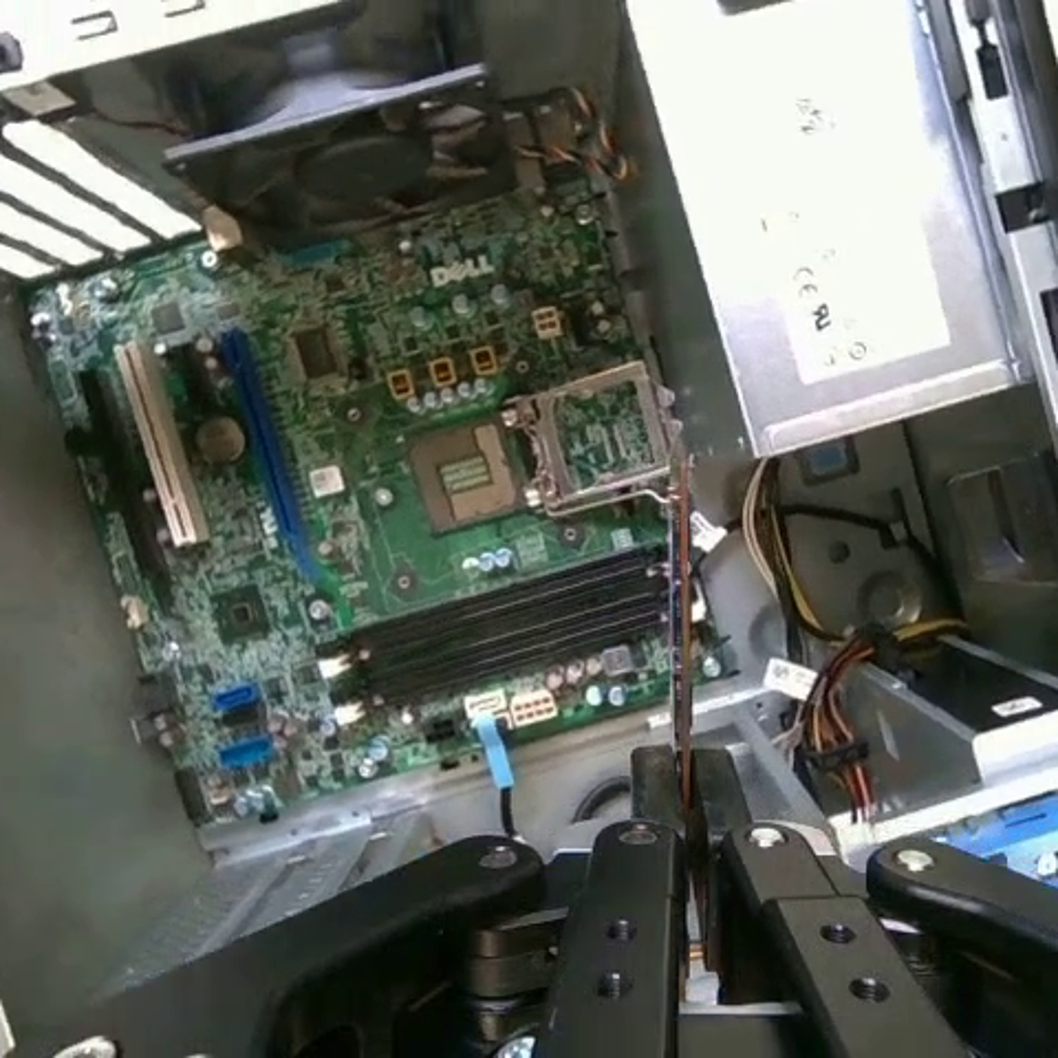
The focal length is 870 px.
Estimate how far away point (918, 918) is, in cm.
10.1
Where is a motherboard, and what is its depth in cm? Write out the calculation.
Position in the image: (371, 457)
Endpoints: (112, 562), (665, 414)
Apparent span = √((665 - 112)² + (562 - 414)²) = 572 px
Actual span ≈ 24.7 cm
Depth = focal length · actual span / apparent span = 870 · 24.7 / 572 = 37.6 cm
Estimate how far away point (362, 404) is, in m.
0.38
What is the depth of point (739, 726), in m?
0.37
